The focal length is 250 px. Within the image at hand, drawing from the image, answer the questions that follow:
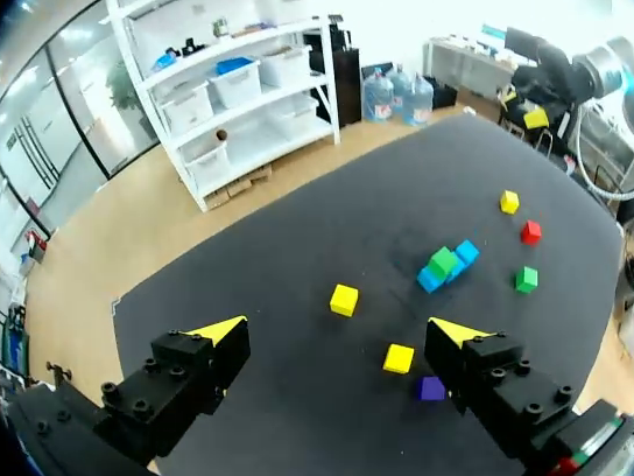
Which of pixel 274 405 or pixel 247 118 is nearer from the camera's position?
pixel 274 405

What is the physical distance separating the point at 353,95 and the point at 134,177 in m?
2.460

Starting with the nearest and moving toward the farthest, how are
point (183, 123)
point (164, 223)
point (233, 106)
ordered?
point (183, 123), point (233, 106), point (164, 223)

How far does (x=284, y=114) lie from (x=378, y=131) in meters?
0.850

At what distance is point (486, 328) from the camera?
0.922ft

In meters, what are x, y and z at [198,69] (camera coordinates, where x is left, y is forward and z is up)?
(0.855, 1.266, 1.154)

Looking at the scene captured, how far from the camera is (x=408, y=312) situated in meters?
0.324

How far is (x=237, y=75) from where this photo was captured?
1100 mm

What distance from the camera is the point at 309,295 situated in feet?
1.187

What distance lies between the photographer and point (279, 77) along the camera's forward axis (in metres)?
1.269

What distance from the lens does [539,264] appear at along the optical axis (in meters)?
0.314

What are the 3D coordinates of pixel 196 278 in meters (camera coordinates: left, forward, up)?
(0.220, 0.404, -0.073)

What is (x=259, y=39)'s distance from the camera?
3.317ft

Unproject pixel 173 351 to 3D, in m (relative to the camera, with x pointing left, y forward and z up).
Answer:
(0.048, 0.065, -0.038)

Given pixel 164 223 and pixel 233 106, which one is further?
pixel 164 223

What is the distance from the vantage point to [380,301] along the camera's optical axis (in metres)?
0.341

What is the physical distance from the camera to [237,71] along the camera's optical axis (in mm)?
1083

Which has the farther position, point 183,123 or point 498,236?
point 183,123

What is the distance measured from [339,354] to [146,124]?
134.39 inches

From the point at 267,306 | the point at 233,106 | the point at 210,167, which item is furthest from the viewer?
the point at 210,167

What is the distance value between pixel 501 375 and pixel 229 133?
211.9cm

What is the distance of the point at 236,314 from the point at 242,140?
1.694m

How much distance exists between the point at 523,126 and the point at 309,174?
1.524m
